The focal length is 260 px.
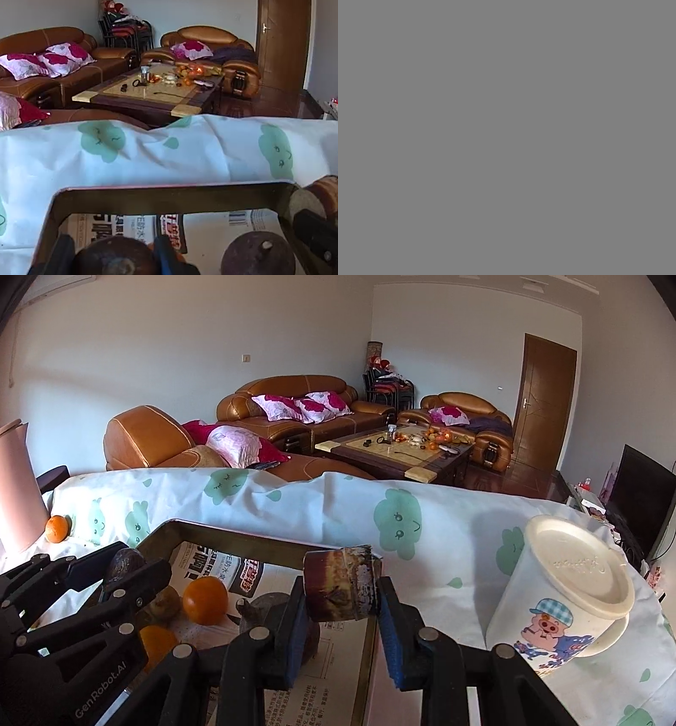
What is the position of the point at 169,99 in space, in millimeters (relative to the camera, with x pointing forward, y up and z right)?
(1581, 227, 7)

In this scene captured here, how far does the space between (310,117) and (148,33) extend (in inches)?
108.12

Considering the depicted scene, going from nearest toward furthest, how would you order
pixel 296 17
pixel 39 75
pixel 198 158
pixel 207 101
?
pixel 198 158 < pixel 207 101 < pixel 39 75 < pixel 296 17

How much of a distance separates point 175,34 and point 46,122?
3.000 meters

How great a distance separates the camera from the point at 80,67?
2.682 metres

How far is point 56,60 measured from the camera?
2.412m

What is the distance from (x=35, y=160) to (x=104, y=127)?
73 millimetres

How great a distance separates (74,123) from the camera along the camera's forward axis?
236mm

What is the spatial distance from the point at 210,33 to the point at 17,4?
2640 millimetres

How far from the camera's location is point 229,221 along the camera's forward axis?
215 mm

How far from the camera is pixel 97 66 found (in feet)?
9.134

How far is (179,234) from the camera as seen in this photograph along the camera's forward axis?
0.657 feet

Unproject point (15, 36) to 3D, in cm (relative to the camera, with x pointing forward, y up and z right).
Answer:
(232.3, 115.4, -155.8)

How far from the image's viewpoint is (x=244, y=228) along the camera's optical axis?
0.212 m

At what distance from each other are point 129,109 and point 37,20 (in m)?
2.353

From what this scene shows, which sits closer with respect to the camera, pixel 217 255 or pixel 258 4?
pixel 217 255

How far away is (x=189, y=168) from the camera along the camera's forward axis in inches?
8.79

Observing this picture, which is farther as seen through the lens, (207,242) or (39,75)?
(39,75)

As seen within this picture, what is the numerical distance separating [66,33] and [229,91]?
2.203 metres

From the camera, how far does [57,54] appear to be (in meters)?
2.542

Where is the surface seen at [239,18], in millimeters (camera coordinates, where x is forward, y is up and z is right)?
(3837, 1907, 1201)

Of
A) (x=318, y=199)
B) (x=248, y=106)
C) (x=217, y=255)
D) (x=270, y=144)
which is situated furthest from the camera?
(x=248, y=106)

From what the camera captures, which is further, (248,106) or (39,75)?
(248,106)
